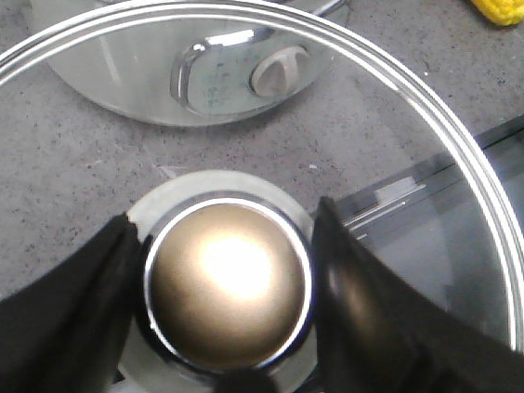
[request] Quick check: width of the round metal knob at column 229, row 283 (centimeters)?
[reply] It's about 3.7 cm across.
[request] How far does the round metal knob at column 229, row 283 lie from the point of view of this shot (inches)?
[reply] 4.2 in.
